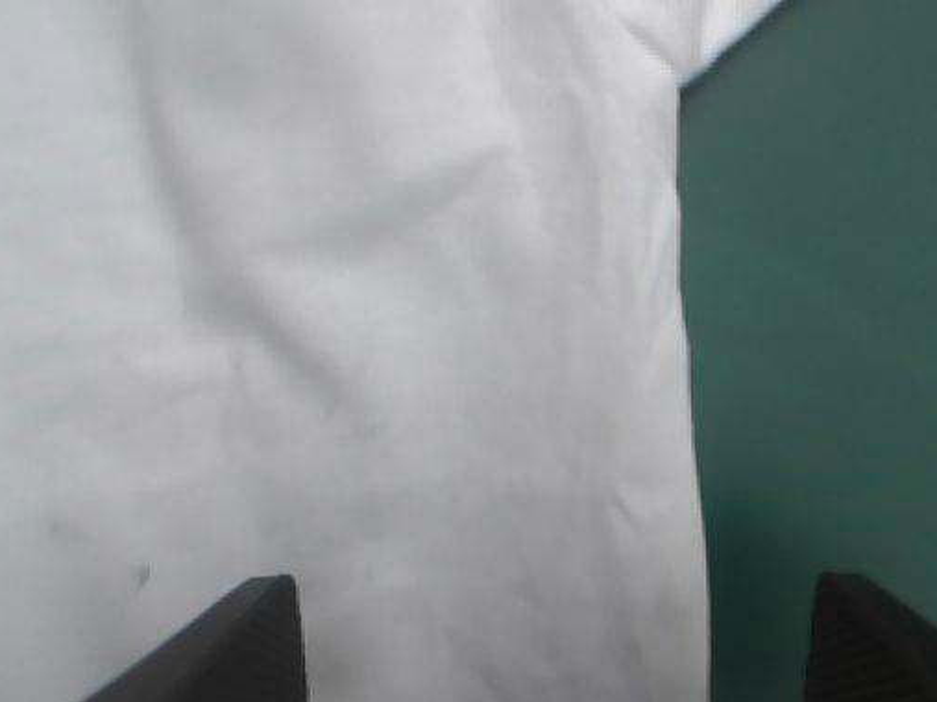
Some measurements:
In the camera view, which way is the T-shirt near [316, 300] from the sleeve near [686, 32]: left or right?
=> left
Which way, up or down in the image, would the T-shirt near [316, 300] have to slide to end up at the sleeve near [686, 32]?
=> up
